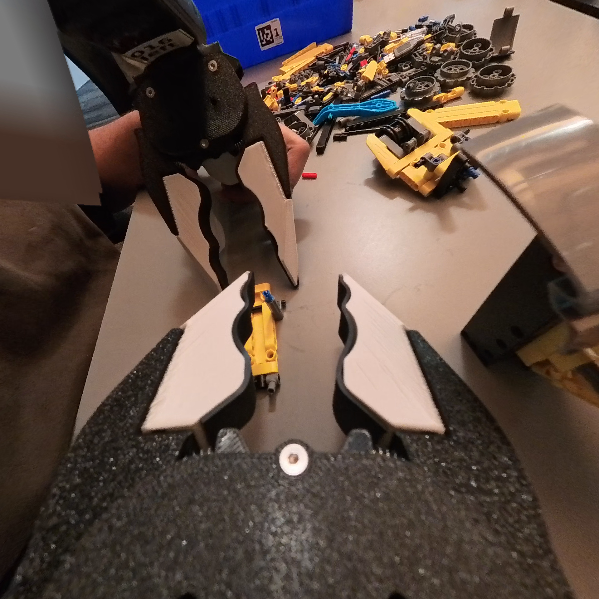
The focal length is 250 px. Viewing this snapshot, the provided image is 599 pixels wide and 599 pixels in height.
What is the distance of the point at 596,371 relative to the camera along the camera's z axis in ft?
0.316

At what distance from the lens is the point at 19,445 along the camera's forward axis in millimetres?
159

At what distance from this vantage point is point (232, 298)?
0.356 ft

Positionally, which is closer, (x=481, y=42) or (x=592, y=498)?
(x=592, y=498)

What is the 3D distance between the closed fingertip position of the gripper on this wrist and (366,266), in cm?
7.1

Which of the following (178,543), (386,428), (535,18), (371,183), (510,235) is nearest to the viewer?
(178,543)

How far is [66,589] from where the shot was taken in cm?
3.7

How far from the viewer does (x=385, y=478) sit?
49mm

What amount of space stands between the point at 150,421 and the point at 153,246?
0.251m

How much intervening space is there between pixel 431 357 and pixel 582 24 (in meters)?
0.485

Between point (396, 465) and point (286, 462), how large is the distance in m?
0.023

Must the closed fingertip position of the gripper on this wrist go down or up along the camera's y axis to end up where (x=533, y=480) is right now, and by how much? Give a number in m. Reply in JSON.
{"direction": "down", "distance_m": 0.102}

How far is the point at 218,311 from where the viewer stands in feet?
0.331

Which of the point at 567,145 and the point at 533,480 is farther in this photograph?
the point at 533,480

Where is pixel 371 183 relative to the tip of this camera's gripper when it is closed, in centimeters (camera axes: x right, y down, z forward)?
(6.9, -9.8, 9.0)

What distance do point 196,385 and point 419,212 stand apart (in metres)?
0.216

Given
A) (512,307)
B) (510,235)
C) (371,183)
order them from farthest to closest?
(371,183)
(510,235)
(512,307)

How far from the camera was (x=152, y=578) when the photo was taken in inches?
1.50

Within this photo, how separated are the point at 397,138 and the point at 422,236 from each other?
0.101 meters

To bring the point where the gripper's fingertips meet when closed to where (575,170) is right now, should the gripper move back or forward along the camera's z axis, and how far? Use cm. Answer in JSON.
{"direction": "back", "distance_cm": 10.3}

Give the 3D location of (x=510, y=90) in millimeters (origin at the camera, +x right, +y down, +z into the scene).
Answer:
(219, -217, 262)

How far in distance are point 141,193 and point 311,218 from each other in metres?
0.239

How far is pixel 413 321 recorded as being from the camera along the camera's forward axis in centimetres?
17.0

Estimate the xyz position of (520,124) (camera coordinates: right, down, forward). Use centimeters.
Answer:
(5.1, -4.0, 5.8)

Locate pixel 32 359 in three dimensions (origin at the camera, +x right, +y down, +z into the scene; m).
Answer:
(-0.200, 0.045, 0.189)

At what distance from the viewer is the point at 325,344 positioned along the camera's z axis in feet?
0.578

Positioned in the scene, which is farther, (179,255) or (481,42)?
(481,42)
